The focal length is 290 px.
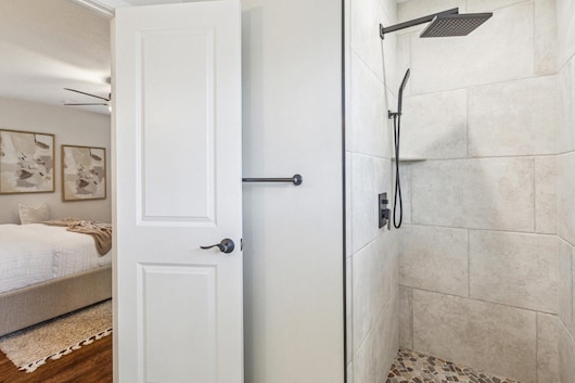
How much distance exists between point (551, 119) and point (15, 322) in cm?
409

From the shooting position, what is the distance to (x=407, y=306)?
6.43ft

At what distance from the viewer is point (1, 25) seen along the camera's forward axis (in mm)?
2450

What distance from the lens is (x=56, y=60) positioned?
125 inches

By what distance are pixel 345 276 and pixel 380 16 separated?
142cm

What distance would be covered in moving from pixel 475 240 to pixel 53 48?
3947mm

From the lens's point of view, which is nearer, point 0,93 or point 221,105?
point 221,105

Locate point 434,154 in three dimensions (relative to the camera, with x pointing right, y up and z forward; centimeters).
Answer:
(94, 24, 181)

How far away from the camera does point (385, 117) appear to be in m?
1.72

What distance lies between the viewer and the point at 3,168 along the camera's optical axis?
463 cm

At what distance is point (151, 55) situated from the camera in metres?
1.41

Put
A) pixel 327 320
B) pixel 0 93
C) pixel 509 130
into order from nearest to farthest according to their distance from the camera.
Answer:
pixel 327 320 < pixel 509 130 < pixel 0 93

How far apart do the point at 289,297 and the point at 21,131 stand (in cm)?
558

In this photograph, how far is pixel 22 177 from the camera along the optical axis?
480 centimetres

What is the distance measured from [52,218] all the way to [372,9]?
576 cm

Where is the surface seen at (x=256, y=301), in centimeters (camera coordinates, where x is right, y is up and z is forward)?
(-15, -53, 146)

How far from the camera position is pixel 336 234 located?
124cm

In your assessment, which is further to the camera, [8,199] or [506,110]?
[8,199]

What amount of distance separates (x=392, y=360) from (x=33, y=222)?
5346 mm

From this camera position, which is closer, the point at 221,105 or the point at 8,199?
the point at 221,105

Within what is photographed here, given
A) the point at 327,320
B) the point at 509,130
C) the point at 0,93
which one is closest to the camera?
the point at 327,320

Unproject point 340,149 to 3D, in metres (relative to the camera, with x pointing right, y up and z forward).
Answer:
(0.22, 0.18, 1.21)

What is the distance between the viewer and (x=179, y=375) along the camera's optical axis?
1470 mm
